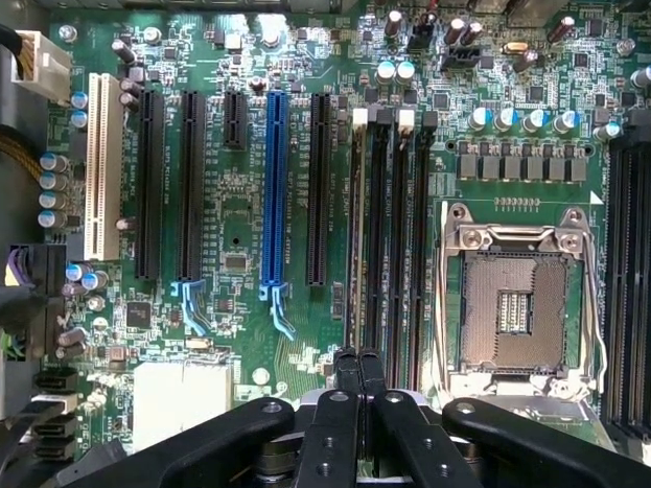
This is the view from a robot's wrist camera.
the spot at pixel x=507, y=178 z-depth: 19 centimetres
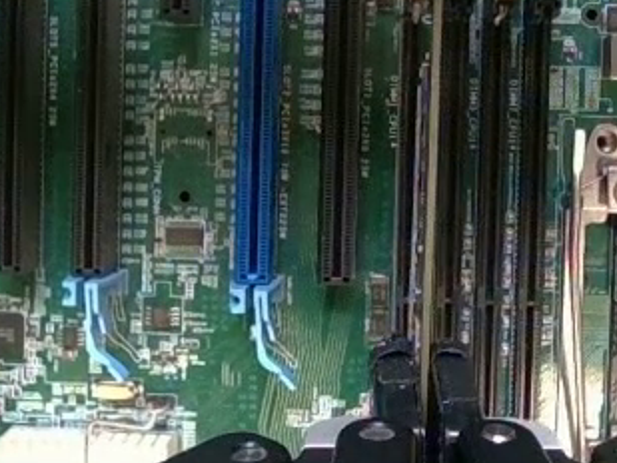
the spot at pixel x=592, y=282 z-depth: 20 centimetres
